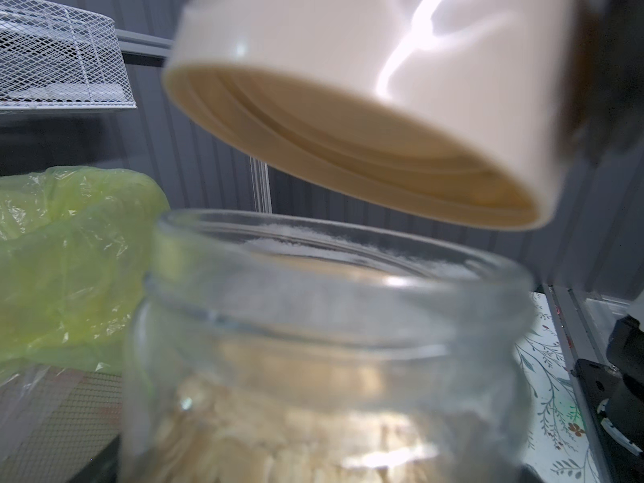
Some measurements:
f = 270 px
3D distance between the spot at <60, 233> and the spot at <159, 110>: 51.8 cm
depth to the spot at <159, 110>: 54.2 cm
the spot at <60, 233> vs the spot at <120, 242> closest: the spot at <60, 233>
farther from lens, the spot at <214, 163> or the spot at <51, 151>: the spot at <214, 163>
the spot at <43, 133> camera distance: 39.2 cm
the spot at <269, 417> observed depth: 7.4 cm
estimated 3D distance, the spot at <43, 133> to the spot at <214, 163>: 33.5 cm
